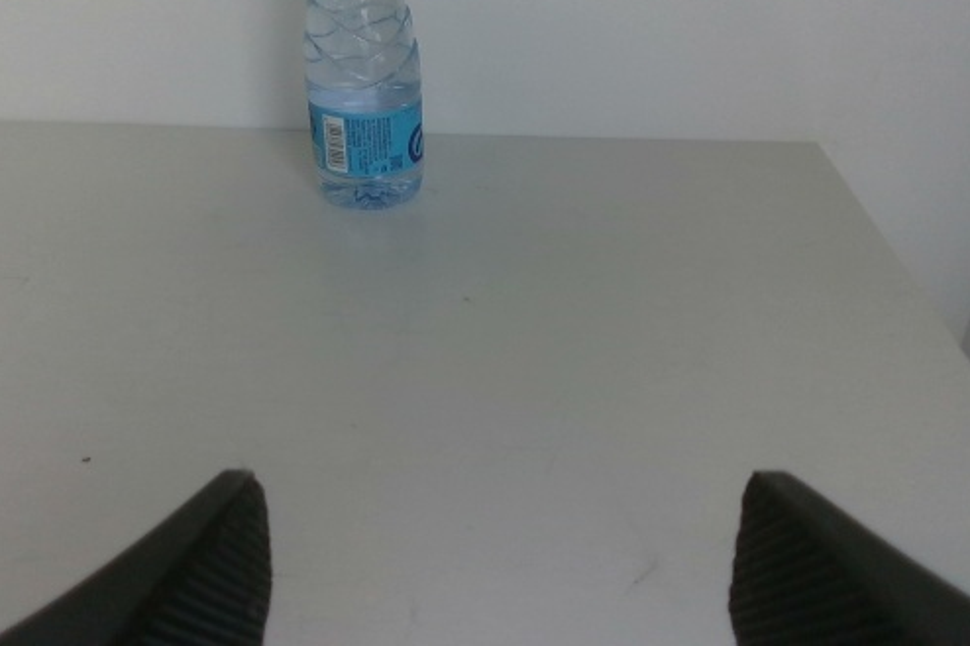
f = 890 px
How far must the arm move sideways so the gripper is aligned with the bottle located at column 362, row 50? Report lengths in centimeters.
Left 6.0 cm
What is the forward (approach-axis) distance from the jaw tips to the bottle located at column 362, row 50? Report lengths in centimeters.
About 40.2 cm
